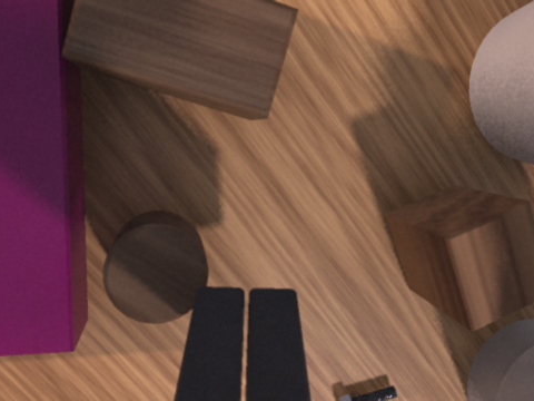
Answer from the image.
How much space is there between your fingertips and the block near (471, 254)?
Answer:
The Euclidean distance from the gripper fingertips to the block near (471, 254) is 0.058 metres.
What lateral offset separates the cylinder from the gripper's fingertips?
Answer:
Seen from the wrist camera, the cylinder is offset from the fingertips by 0.022 metres left.
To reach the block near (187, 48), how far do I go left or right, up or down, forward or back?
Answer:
The gripper-frame move from the fingertips to the block near (187, 48) is 0.012 metres left, 0.060 metres up and 0.018 metres forward.
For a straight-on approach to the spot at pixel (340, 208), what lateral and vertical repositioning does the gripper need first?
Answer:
To aim the arm at the spot at pixel (340, 208), jog it 0.029 metres right and 0.010 metres up.
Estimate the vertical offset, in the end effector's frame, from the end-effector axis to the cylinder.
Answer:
In the wrist view, the vertical jog that puts the tool tip in line with the cylinder is 0.009 metres up.
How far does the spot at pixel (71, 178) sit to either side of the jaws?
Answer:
Measured left/right from the fingertips, the spot at pixel (71, 178) sits 0.042 metres left.
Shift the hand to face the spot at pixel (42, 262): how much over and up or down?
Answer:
You point straight at the spot at pixel (42, 262) after moving 0.047 metres left and 0.013 metres up.
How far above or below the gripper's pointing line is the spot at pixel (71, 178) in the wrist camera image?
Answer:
In the gripper's frame, the spot at pixel (71, 178)'s up/down displacement from the approach line is 0.030 metres up.
